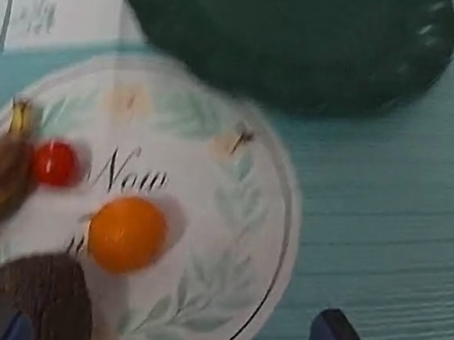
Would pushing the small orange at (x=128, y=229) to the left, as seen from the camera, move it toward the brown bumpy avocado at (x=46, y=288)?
yes
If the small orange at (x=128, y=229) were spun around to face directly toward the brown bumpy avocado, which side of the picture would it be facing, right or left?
left
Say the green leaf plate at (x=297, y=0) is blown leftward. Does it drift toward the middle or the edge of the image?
the middle
